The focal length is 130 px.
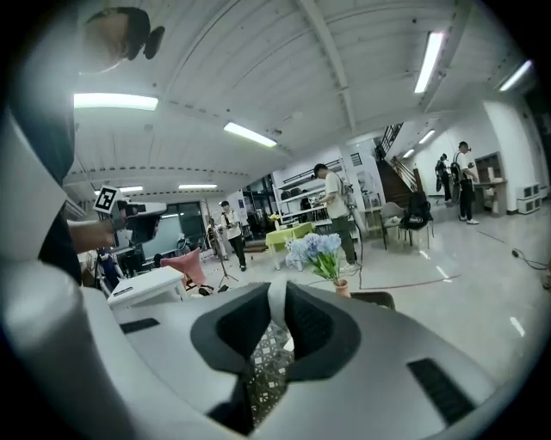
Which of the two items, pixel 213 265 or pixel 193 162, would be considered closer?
pixel 193 162

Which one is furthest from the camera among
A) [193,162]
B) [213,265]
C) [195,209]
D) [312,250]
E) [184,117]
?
[195,209]

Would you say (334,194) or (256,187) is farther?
(256,187)

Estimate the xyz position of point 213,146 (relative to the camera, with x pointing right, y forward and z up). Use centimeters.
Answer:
(-142.5, 246.0, 163.2)

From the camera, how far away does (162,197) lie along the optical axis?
386.1 centimetres

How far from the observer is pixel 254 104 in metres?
1.67

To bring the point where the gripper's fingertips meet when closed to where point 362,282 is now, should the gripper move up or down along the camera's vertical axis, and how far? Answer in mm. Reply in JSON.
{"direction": "down", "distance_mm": 709}

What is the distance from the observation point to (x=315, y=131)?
2847mm

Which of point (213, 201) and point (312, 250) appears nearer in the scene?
point (312, 250)

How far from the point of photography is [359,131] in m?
2.62

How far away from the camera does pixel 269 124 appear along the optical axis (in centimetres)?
226.5

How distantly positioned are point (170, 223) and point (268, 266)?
4.37 m

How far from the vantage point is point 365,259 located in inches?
73.03

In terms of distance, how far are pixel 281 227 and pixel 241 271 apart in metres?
1.44

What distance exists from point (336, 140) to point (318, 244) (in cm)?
373.3

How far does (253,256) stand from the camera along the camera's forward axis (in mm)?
3943

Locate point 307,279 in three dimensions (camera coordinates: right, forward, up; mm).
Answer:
(447, 1831, -892)

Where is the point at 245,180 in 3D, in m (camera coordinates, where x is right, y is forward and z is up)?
(-1.250, 4.852, 1.580)

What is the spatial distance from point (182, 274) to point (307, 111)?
3.12 meters

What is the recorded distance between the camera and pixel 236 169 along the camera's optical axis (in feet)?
13.13

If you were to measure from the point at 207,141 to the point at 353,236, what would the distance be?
3.81 meters

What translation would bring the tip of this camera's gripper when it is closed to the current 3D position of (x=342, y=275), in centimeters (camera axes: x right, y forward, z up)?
(91.8, 155.1, -72.7)

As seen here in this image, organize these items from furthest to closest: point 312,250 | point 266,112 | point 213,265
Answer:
point 213,265, point 266,112, point 312,250

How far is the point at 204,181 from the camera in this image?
12.938 ft

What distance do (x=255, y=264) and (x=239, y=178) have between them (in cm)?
319.4

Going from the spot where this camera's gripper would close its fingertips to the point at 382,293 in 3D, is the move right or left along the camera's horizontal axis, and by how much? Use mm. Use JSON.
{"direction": "right", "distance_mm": 390}

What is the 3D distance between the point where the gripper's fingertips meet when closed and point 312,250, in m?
0.27
